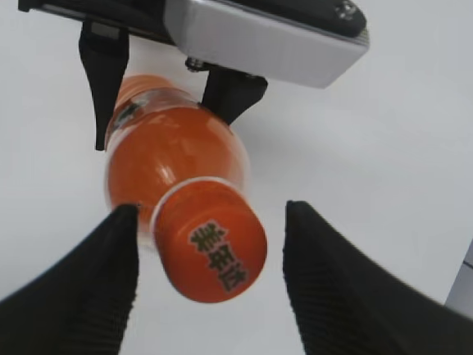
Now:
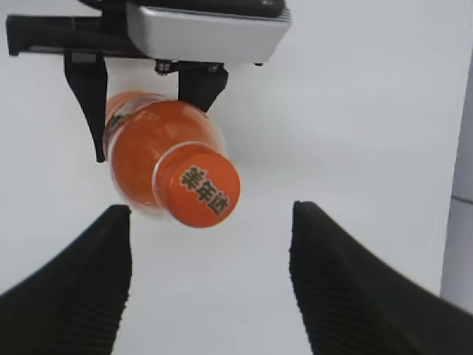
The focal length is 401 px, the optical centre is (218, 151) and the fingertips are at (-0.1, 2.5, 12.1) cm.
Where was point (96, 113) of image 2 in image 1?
[106, 100]
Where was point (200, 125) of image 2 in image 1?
[225, 148]
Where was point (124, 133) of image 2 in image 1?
[133, 134]
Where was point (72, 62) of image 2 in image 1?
[91, 34]
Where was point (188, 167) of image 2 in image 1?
[204, 221]
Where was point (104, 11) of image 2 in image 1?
out of view
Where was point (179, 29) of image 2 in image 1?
[229, 29]
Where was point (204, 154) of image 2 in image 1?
[228, 205]
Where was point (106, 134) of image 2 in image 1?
[113, 124]
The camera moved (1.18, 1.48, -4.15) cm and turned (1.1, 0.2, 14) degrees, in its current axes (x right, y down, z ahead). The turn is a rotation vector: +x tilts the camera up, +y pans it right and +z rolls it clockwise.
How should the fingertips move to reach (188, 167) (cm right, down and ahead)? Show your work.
Match in image 1: (204, 221)
Lens distortion: small
With the camera's turn undone = (204, 221) rotated by (-1.1, -0.2, -14) degrees = (221, 230)
Disparity in y = 230 - 167 = 63 px
Pixels from centre = 230 - 151 = 79 px
Depth = (focal length * move down - pixels from centre * move ahead) / disparity = (401 * 1.48 - 79 * (-4.15)) / 63 = (593.48 - (-327.85)) / 63 = 921.33 / 63 = 14.6 cm
Right of the camera = (x - centre x) * depth / focal length = (188 - 218) * 14.6 / 401 = -1.1 cm
Down from the camera = (y - centre y) * depth / focal length = (167 - 151) * 14.6 / 401 = 0.6 cm
From the fingertips = (right, down, depth) - fingertips = (-1.1, 0.6, 14.6) - (-0.1, 2.5, 12.1) = (-1.0, -1.9, 2.5) cm
Between the fingers? no
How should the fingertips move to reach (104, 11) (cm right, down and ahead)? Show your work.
Match in image 1: out of view, so can't triangulate
Depth by eye ≈ 23.0 cm
Right of the camera = (x - centre x) * depth / focal length = (104 - 218) * 23.0 / 401 = -6.5 cm
Down from the camera = (y - centre y) * depth / focal length = (11 - 151) * 23.0 / 401 = -8.0 cm
From the fingertips = (right, down, depth) - fingertips = (-6.5, -8.0, 23.0) - (-0.1, 2.5, 12.1) = (-6.4, -10.5, 10.9) cm
Between the fingers? no
